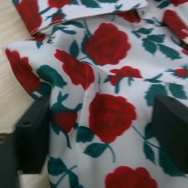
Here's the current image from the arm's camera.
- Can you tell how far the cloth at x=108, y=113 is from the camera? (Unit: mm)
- 93 millimetres
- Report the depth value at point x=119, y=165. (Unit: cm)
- 8.1 centimetres
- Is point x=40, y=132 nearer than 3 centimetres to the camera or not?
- No
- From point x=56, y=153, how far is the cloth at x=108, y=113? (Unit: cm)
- 3.4 centimetres
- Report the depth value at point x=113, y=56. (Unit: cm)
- 12.4 centimetres
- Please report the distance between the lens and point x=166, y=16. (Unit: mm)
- 152 millimetres
